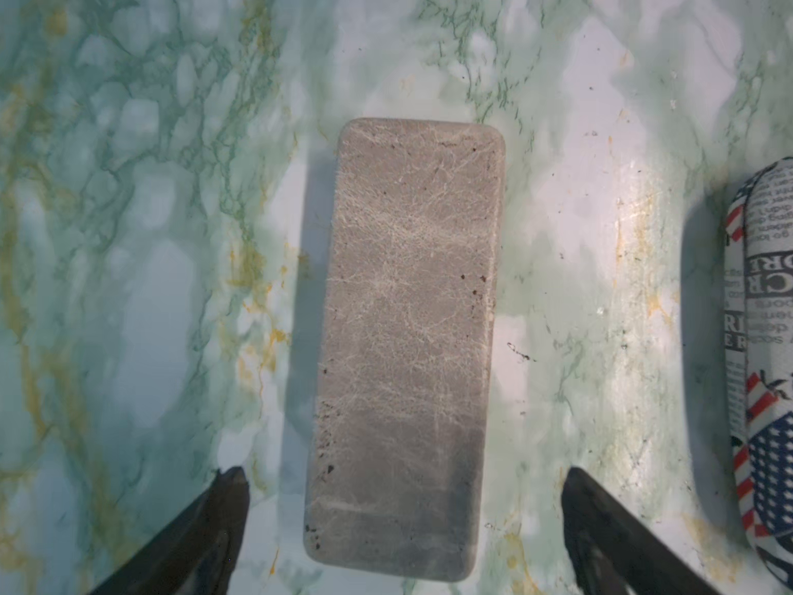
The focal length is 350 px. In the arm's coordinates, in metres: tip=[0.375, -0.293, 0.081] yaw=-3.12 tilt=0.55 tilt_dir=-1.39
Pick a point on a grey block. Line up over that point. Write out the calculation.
Grey block: pixel (394, 472)
Where the gripper would land: (408, 440)
Gap right in the picture ≈ -0.005 m
Gap up in the picture ≈ -0.011 m
Picture right, in the arm's axes = (cos(yaw), sin(yaw)) = (cos(-3.12), sin(-3.12)) = (-1.000, -0.022)
Picture up, in the arm's axes = (-sin(yaw), cos(yaw)) = (0.022, -1.000)
Move = gap right × picture right + gap up × picture up = -0.005 × (-1.000, -0.022) + (-0.011) × (0.022, -1.000) = (0.005, 0.011) m
Target = tip + move = (0.375, -0.293) + (0.005, 0.011) = (0.380, -0.282) m
Distance to move = √(0.005² + 0.011²) = 0.012 m
Lined up before the move (within 0.02 m)? 0.012 < 0.02, so yes
